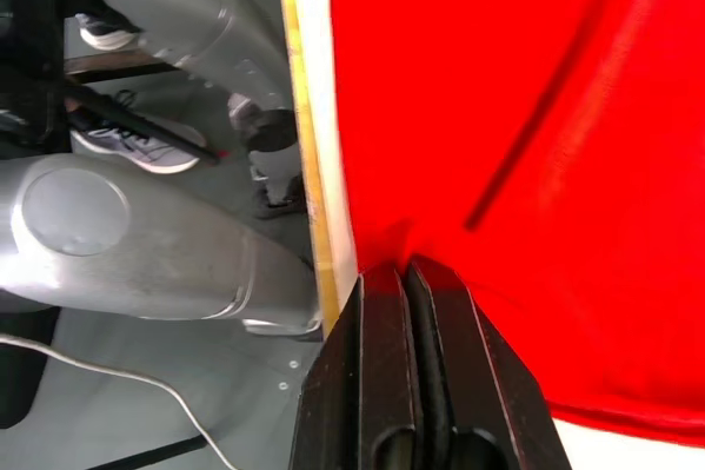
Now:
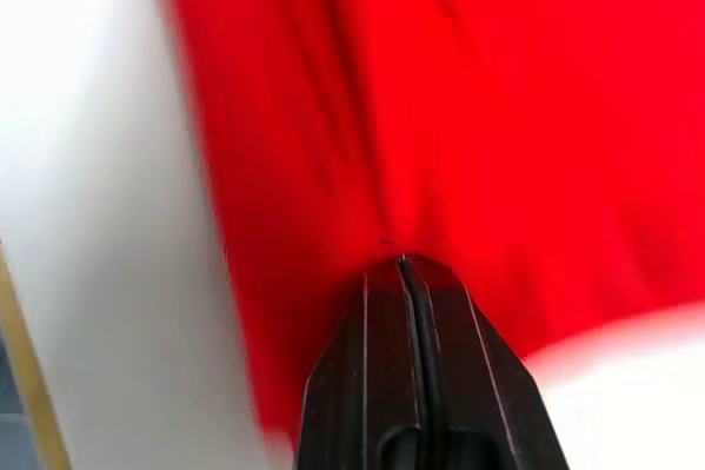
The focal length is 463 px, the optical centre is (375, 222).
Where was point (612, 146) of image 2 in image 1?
out of view
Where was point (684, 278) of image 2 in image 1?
out of view
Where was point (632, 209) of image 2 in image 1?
out of view
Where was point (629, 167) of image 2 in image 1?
out of view
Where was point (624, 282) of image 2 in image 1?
out of view
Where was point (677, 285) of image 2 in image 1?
out of view
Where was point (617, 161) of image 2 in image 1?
out of view
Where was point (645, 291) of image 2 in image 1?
out of view
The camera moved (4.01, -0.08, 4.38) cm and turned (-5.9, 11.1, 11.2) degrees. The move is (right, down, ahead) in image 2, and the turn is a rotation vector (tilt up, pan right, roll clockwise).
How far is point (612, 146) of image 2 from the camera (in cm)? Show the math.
In image 1: out of view, so can't triangulate
Depth by eye ~ 10.3 cm
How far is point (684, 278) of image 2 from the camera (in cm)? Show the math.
In image 1: out of view, so can't triangulate
Depth by eye ~ 10.0 cm
